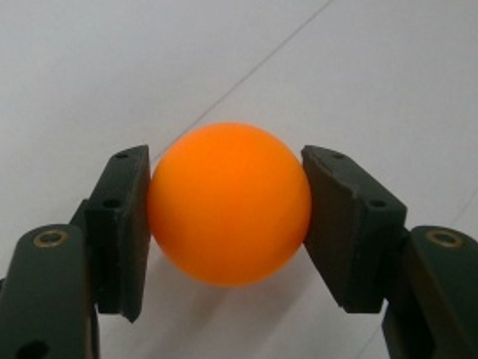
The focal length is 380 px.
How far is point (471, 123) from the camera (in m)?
0.141
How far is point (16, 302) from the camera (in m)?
0.061
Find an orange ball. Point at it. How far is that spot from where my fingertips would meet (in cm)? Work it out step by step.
Where the fingertips would meet: pixel (217, 193), depth ~ 10.8 cm
Orange ball: pixel (228, 197), depth ~ 8.6 cm
Forward = object depth - fingertip depth = 8.6 - 10.8 = -2.2 cm
Right of the fingertips ~ 0.2 cm
Down from the fingertips ~ 0.2 cm
Straight-line distance = sqrt(forward**2 + right**2 + down**2) = sqrt((-2.2)**2 + 0.2**2 + 0.2**2) = 2.2 cm
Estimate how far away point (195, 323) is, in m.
0.115
